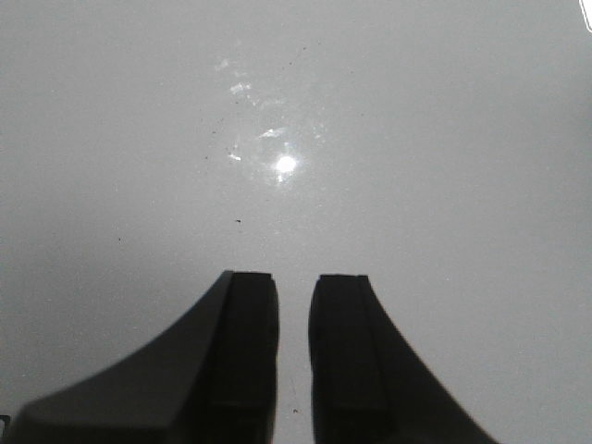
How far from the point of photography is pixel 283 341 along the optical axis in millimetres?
256

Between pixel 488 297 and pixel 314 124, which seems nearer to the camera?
pixel 488 297

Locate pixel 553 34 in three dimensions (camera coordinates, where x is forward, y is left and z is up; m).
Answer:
(0.352, -0.198, 0.128)

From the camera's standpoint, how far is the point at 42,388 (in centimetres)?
24.8

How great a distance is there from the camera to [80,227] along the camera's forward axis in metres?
0.29

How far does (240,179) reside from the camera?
302mm

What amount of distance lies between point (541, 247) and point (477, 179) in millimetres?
56

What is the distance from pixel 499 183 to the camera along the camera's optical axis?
296mm

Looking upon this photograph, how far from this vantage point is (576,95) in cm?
32.6

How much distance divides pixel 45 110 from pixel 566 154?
1.194 feet

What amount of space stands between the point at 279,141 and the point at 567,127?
19.8 cm

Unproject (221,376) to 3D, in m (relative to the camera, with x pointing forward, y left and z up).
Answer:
(0.077, 0.013, -0.029)

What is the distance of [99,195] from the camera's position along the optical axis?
0.981 feet

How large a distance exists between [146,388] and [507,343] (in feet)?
0.78

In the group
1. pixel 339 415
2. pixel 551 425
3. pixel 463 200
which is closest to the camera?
pixel 339 415

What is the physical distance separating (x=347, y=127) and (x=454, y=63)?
3.94 inches

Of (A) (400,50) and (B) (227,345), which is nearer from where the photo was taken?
(B) (227,345)

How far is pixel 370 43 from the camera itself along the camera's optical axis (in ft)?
1.16

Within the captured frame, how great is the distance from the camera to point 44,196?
0.30 m

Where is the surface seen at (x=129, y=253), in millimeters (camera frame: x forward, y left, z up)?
(281, 103, -32)

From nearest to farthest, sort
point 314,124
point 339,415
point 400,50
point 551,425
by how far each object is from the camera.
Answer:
point 339,415 < point 551,425 < point 314,124 < point 400,50

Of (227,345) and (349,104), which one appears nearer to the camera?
(227,345)

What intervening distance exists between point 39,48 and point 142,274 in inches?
8.43
